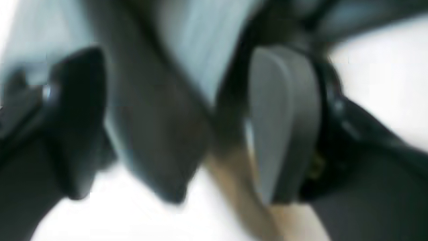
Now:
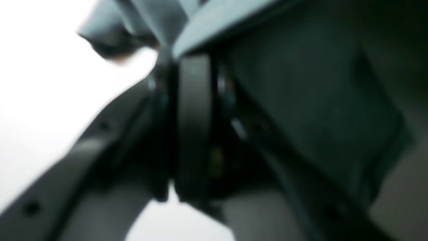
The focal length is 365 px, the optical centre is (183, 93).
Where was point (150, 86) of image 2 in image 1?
on the gripper
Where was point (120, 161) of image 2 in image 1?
on the gripper
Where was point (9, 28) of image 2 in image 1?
out of view
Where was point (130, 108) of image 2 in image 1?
on the gripper
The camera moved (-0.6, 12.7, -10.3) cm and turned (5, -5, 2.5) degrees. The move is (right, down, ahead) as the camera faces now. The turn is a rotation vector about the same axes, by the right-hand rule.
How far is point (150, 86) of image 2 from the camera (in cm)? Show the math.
Same point in image 1: it moves with the camera, so can't triangulate
Depth ~ 10.0 cm
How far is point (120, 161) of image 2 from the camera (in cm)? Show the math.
Same point in image 1: it moves with the camera, so can't triangulate
Depth ~ 8.1 cm
